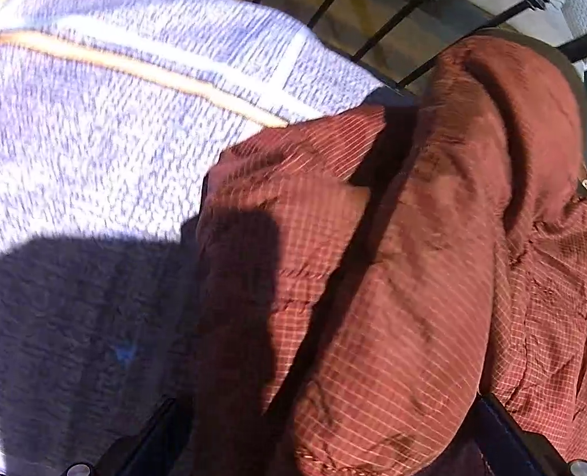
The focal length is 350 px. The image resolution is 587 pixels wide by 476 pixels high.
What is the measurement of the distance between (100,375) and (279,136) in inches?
3.76

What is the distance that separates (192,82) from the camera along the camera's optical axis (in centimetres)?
12.1

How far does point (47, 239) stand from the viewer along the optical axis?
0.301ft

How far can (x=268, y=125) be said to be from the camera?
0.130 m

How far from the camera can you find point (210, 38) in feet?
0.425

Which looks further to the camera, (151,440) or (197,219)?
(197,219)

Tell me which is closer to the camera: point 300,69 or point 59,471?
point 59,471

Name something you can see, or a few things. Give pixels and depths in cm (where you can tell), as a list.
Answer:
- large rust-red quilted jacket [415,285]: 7.8 cm
- blue-and-white checked bedcover [45,142]: 9.6 cm
- black metal railing [398,19]

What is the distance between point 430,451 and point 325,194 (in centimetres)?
7.5

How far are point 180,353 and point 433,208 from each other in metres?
0.085

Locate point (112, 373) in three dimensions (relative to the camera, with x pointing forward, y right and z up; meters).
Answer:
(0.091, -0.056, -0.038)

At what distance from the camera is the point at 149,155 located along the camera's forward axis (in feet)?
0.359

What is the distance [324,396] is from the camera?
6.8 centimetres

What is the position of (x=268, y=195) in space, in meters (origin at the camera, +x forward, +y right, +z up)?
(0.096, -0.007, 0.012)

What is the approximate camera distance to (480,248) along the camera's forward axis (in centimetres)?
8.6

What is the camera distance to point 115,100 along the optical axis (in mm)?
109

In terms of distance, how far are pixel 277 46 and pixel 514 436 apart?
16.9cm
